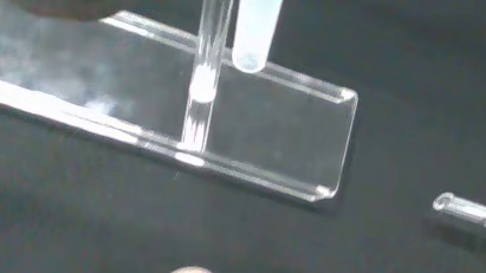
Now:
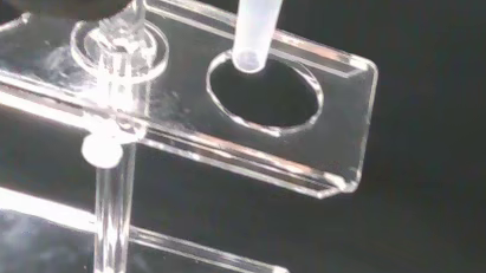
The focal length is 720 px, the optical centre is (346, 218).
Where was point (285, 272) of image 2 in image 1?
[351, 94]
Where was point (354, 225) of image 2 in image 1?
[411, 65]
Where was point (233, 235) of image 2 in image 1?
[305, 63]
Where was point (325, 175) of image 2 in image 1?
out of view
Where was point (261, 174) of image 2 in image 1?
out of view
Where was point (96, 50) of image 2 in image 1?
out of view
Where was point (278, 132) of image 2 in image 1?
out of view
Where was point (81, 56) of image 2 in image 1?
out of view
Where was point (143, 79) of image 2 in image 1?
out of view
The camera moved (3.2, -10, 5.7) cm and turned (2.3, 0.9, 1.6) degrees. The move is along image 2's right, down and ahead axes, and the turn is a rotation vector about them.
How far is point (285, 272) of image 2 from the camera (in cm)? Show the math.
Same point in image 1: (351, 94)
Lens distortion: small
Without the rotation = (351, 94) rotated by (-2.3, -0.9, -1.6) degrees = (337, 124)
Disparity in y = 124 - 272 = -148 px
Pixels from centre = 124 - 218 = -94 px
Depth = (focal length · move down - pixels from centre · move ahead) / disparity = (720 · (-10) - (-94) · 5.7) / (-148) = (-7200 - (-535.8)) / (-148) = -6664.2 / (-148) = 45.0 cm
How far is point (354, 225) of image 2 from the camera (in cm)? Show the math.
Same point in image 1: (411, 65)
Lens distortion: small
Without the rotation = (411, 65) rotated by (-2.3, -0.9, -1.6) degrees = (395, 94)
Disparity in y = 94 - 225 = -131 px
Pixels from centre = 94 - 218 = -124 px
Depth = (focal length · move down - pixels from centre · move ahead) / disparity = (720 · (-10) - (-124) · 5.7) / (-131) = (-7200 - (-706.8)) / (-131) = -6493.2 / (-131) = 49.6 cm
